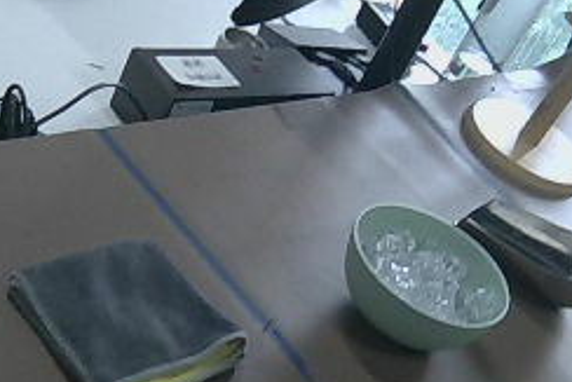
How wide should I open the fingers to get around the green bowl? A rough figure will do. 134 mm
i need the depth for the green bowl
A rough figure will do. 862 mm
